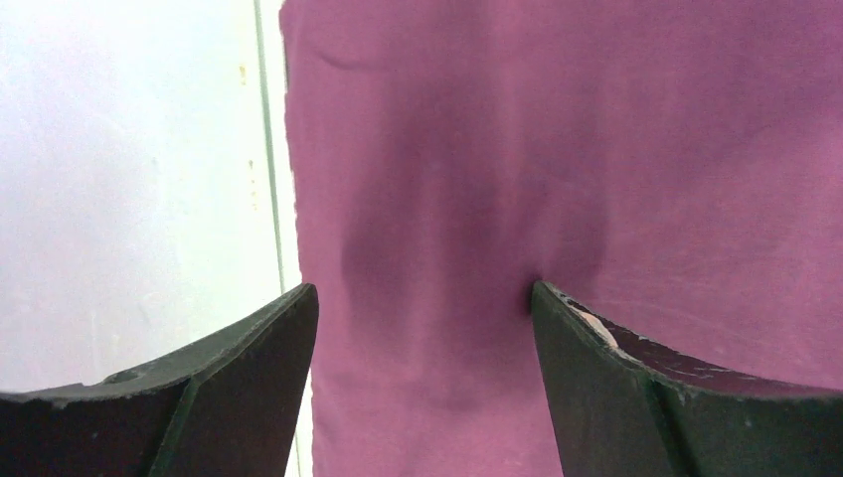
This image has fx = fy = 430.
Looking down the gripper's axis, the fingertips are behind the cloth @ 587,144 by 2.9 cm.
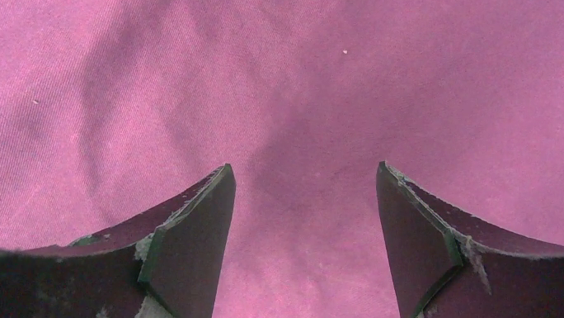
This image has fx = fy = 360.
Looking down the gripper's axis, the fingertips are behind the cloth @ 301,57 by 5.4 cm.
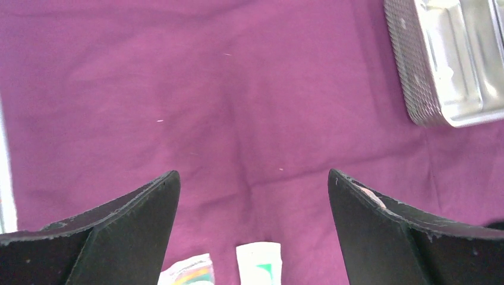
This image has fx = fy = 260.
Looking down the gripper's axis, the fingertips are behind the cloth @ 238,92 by 20.8 cm.
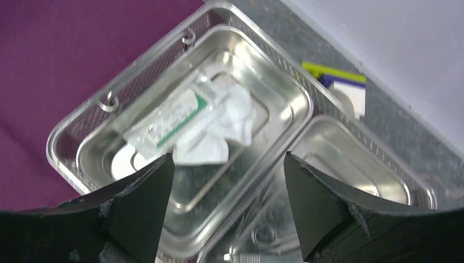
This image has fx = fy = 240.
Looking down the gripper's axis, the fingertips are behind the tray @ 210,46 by 20.0 cm.
